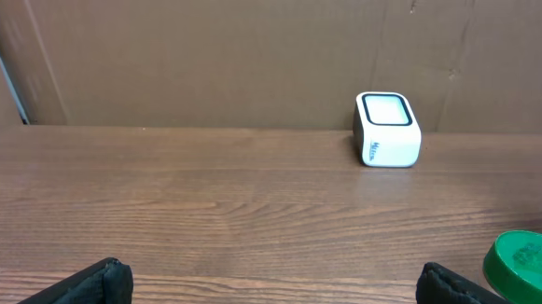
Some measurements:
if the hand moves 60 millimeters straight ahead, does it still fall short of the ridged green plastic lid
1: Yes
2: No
1: Yes
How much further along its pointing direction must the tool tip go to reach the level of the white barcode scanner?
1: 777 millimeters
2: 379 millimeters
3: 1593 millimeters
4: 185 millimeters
2: 379 millimeters
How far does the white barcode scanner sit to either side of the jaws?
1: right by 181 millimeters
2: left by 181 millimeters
1: right by 181 millimeters
